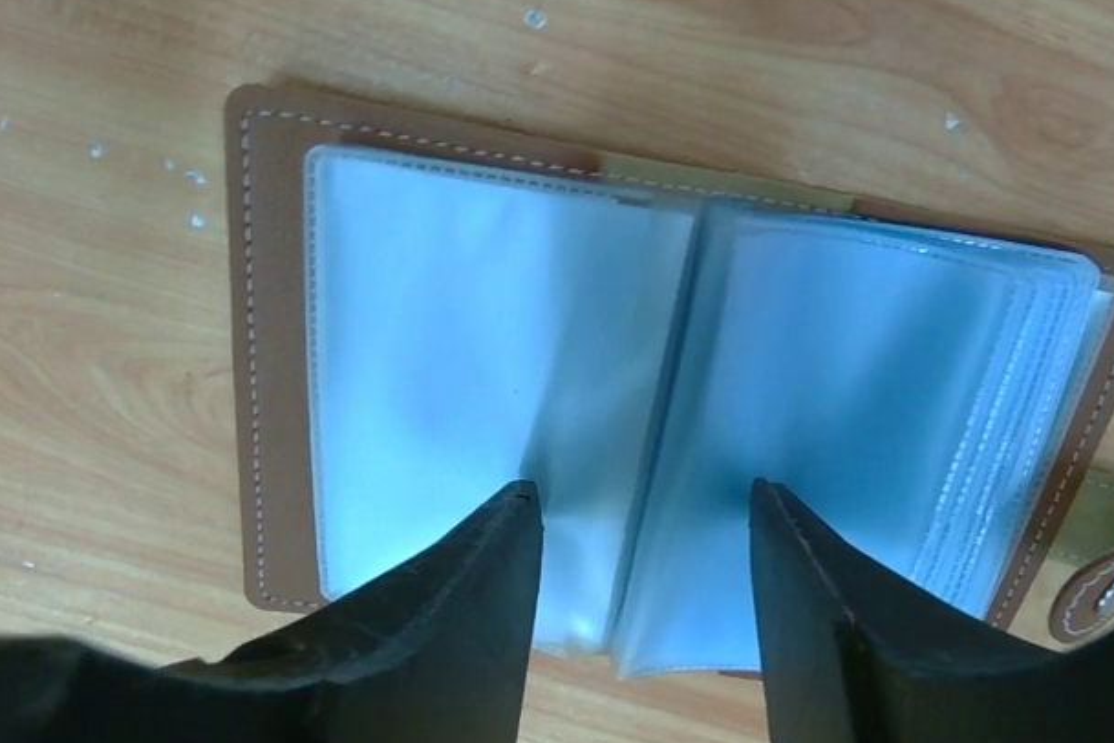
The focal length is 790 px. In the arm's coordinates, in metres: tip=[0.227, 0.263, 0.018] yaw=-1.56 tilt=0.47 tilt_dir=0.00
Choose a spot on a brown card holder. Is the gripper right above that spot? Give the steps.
Brown card holder: at (1100, 513)
Where the gripper would land: (612, 504)
Error right in the picture: about 0.095 m
Error up in the picture: about -0.005 m
Picture right, in the arm's axes = (cos(yaw), sin(yaw)) = (cos(-1.56), sin(-1.56)) = (0.011, -1.000)
Picture up, in the arm's axes = (-sin(yaw), cos(yaw)) = (1.000, 0.011)
Move = error right * picture right + error up * picture up = 0.095 * (0.011, -1.000) + (-0.005) * (1.000, 0.011) = (-0.004, -0.095) m
New position = tip + move = (0.227, 0.263) + (-0.004, -0.095) = (0.223, 0.168) m
Length of the move = sqrt((-0.004)^2 + (-0.095)^2) = 0.095 m
Lined up (within 0.02 m)? 0.095 >= 0.02, so no
